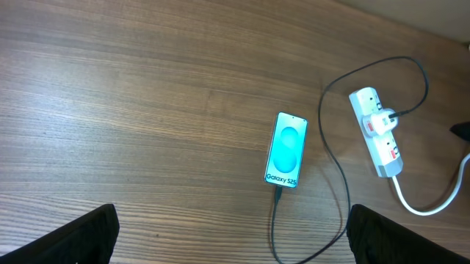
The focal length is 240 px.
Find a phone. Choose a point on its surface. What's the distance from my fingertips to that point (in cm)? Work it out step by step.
Where the fingertips would meet: pixel (233, 216), depth ~ 9.5 cm
Phone: pixel (288, 141), depth ~ 48.5 cm
Ahead = object depth - fingertip depth = 48.5 - 9.5 = 39.0 cm
Right of the fingertips ~ 10.8 cm
Down from the fingertips ~ -1.5 cm
Total distance = sqrt(ahead**2 + right**2 + down**2) = sqrt(39.0**2 + 10.8**2 + (-1.5)**2) = 40.5 cm
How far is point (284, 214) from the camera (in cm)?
47.0
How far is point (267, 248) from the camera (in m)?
0.452
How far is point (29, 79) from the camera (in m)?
0.381
